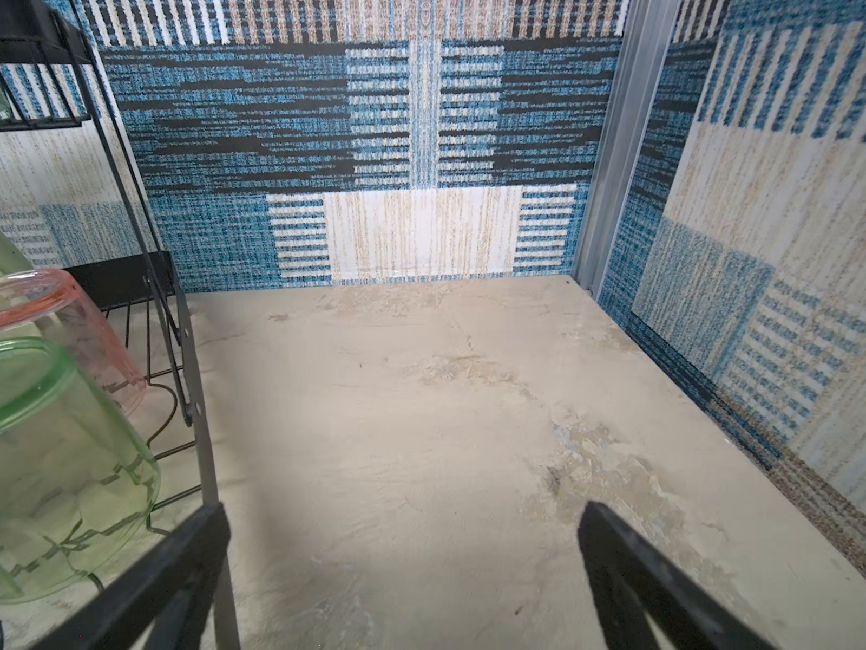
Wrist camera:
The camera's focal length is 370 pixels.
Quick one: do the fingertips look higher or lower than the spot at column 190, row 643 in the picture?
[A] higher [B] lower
A
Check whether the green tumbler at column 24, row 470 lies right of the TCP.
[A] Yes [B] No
B
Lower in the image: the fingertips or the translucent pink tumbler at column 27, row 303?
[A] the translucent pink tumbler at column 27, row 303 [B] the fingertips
B
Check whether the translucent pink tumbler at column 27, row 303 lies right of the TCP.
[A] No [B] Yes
A
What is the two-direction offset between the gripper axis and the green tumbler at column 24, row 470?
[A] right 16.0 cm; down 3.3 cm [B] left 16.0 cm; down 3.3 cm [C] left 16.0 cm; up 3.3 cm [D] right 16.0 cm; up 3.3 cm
B
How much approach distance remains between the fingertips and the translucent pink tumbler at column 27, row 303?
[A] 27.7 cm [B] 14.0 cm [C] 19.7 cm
B
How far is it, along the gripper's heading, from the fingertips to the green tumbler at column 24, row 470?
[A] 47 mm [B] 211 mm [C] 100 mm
A
